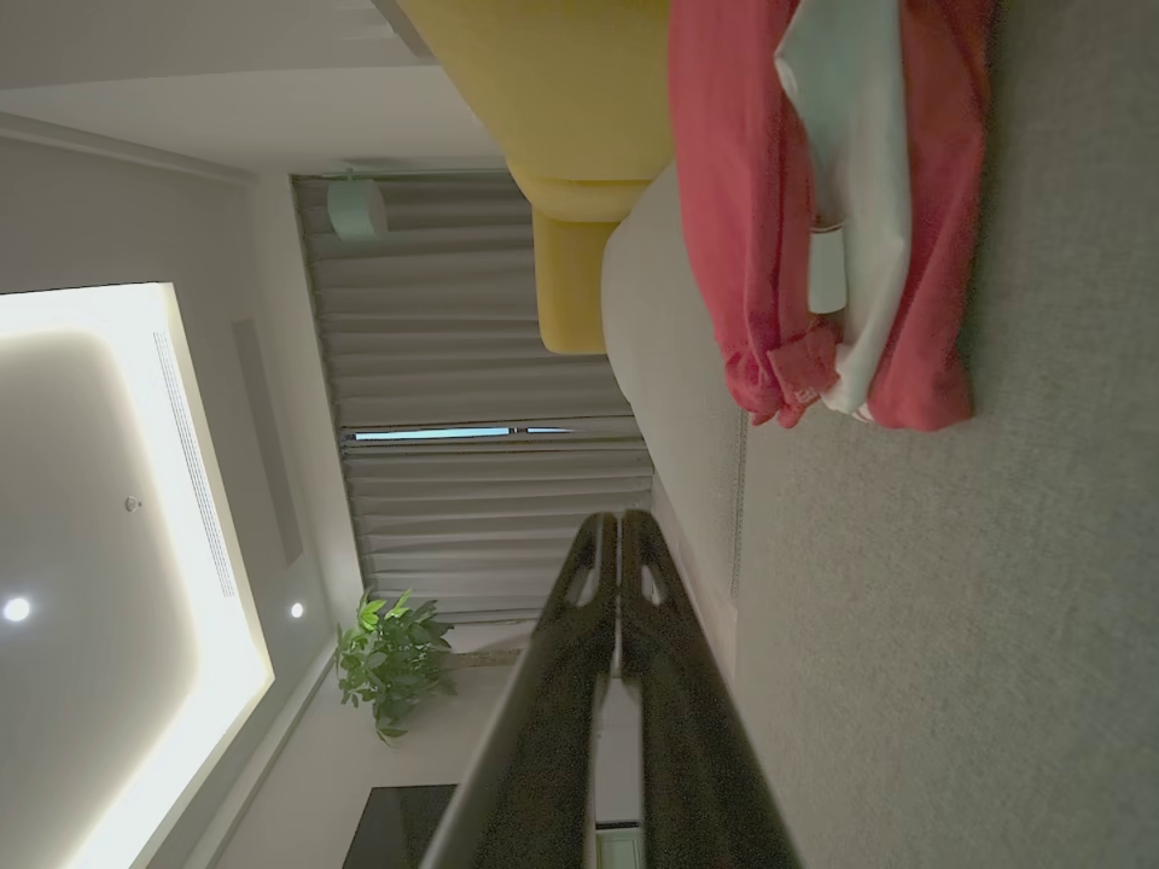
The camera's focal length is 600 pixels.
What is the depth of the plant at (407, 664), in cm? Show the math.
True span ~ 56.5 cm
Endpoints: (341, 673), (443, 660)
Apparent span = sqrt((443 - 341)**2 + (673 - 660)**2) = 103 px
Distance from the camera = focal length * true span / apparent span = 600 * 56.5 / 103 = 329.1 cm
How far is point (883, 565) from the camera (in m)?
0.21
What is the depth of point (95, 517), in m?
2.30
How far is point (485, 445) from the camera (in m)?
3.86
